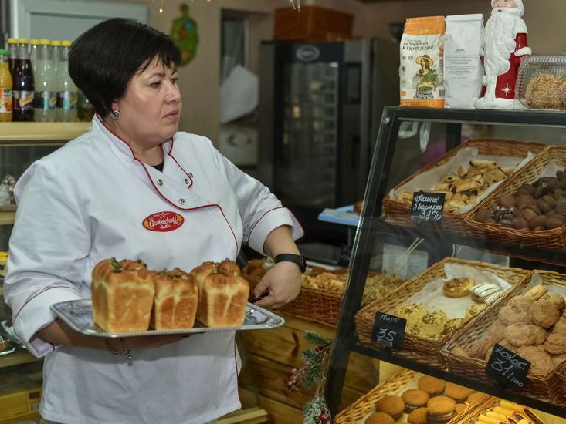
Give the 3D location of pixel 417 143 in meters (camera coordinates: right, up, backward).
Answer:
(0.40, 0.21, -2.42)

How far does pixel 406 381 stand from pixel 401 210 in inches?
20.4

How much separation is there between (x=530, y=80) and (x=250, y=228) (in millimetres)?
886

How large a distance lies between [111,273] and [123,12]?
2373 mm

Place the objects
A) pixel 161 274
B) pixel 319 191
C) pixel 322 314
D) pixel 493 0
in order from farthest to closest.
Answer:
pixel 319 191, pixel 322 314, pixel 493 0, pixel 161 274

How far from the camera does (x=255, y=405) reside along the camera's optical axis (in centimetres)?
322

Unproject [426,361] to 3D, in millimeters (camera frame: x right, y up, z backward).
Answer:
(381, -398, -2129)

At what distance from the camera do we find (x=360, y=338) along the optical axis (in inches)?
90.3

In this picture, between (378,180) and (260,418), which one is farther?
(260,418)

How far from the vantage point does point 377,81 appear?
4.94 m

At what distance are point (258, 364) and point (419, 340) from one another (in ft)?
3.96

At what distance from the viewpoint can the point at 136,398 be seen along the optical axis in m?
2.01

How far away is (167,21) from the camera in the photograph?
5.02 metres

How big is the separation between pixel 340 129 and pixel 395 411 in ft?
9.78

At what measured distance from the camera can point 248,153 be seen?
583 centimetres

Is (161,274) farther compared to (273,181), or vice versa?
(273,181)

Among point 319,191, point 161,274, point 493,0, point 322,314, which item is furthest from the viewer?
point 319,191

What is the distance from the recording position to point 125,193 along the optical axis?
1937 millimetres

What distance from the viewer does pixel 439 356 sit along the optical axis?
2109 millimetres

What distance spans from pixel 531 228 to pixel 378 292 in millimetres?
523

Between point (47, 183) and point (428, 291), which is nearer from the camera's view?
point (47, 183)

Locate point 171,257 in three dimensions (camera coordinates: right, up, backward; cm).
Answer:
(-27, -11, -196)

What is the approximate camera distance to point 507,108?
2123 mm
